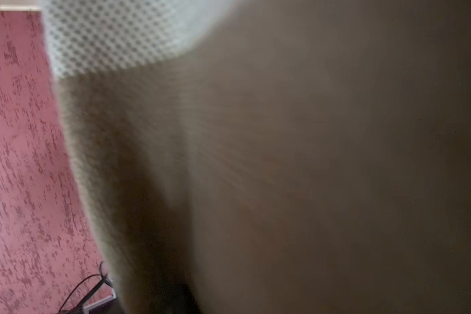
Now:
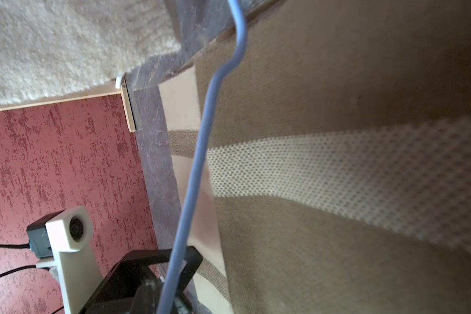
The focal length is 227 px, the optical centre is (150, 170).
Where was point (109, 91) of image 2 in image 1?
[31, 5]
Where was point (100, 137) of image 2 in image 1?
[25, 70]
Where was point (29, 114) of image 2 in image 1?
out of view
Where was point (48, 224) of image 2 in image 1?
moved
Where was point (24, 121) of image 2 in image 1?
out of view
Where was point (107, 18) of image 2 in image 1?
out of view
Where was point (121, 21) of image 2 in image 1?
out of view
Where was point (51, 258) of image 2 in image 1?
moved
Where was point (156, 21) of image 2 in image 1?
out of view
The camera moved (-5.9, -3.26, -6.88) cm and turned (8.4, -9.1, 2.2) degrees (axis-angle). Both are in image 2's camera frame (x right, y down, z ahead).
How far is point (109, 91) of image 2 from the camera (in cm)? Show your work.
In image 1: (31, 5)
Lens distortion: small, but non-square pixels can throw off triangulation
Depth: about 56.5 cm
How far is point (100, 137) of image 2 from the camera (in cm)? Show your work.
In image 1: (25, 70)
Lens distortion: small, but non-square pixels can throw off triangulation
Depth: about 63.7 cm
